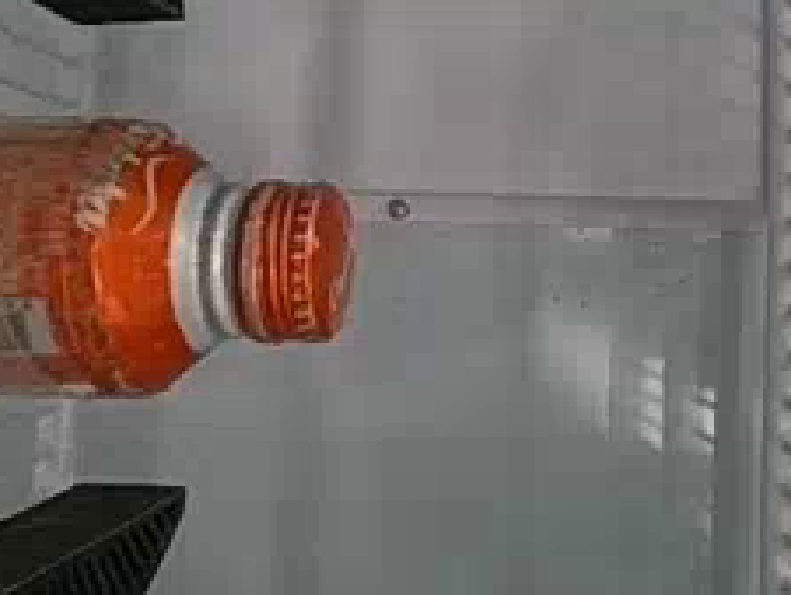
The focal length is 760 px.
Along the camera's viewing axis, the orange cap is 16 centimetres out.
